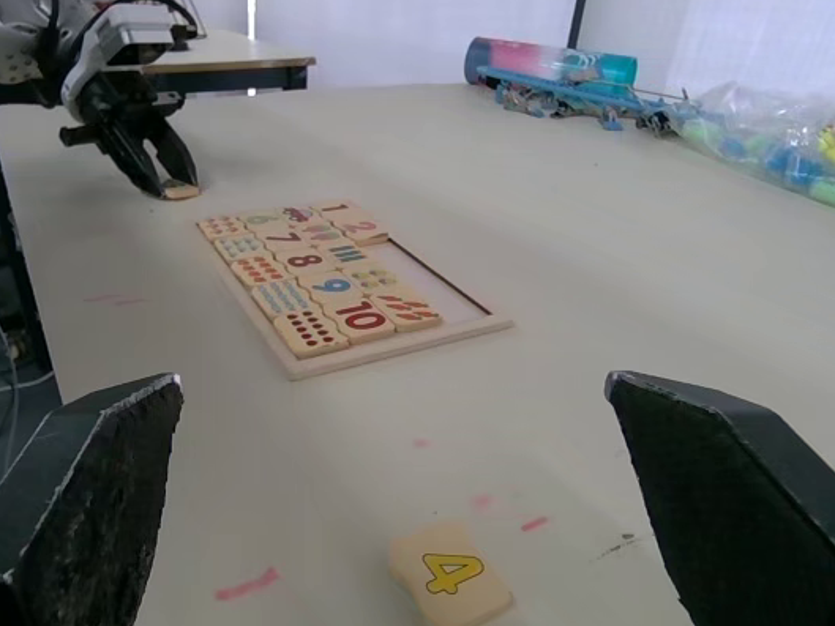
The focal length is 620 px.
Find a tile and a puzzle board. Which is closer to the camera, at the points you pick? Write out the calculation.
Tile: at (439, 566), depth ≈ 19.8 cm
Puzzle board: at (338, 295), depth ≈ 34.0 cm
Comparison: 19.8 < 34.0
Answer: tile
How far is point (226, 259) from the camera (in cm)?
37.6
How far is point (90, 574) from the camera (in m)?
0.067
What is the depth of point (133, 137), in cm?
47.2
